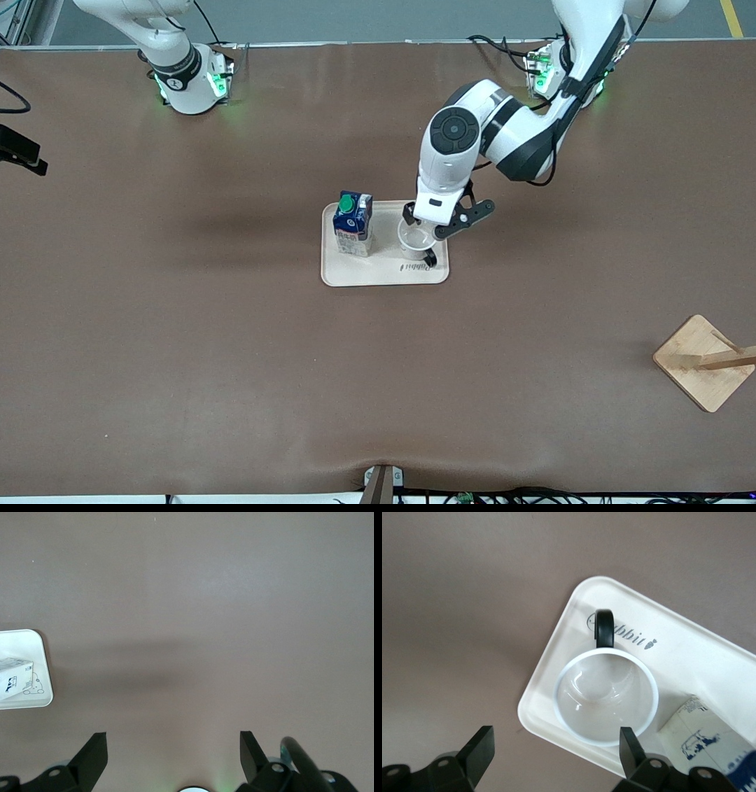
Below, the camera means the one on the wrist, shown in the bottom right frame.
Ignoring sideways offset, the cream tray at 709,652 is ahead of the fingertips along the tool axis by 4.4 in.
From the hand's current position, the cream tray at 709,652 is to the right.
